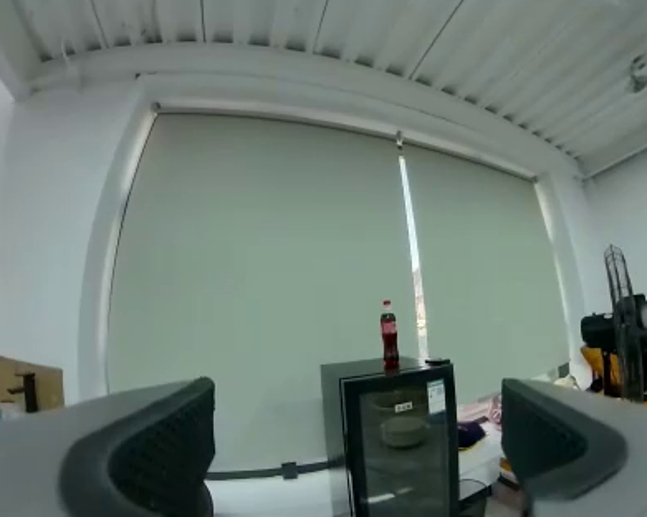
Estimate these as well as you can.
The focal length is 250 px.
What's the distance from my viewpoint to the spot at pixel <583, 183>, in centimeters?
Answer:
The camera is 211.4 cm from the spot at pixel <583, 183>.
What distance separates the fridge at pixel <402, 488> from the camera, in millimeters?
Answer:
Roughly 575 mm from the viewpoint.
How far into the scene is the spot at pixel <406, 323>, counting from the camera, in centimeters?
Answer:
Depth: 137.1 cm.
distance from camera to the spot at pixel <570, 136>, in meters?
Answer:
1.798 m or so.
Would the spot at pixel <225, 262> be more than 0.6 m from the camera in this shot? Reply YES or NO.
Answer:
YES
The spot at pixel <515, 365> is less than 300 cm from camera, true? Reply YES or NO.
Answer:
YES
